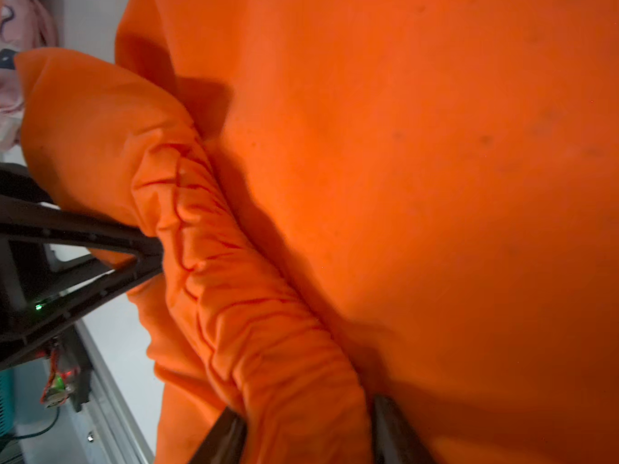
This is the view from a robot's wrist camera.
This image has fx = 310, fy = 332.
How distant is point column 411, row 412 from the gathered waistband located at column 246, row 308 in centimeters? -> approx. 5.9 cm
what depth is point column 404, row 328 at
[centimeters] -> approx. 9.1 cm
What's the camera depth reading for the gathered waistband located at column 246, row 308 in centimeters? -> approx. 9.5 cm
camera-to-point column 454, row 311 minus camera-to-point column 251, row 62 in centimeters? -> approx. -2.1 cm
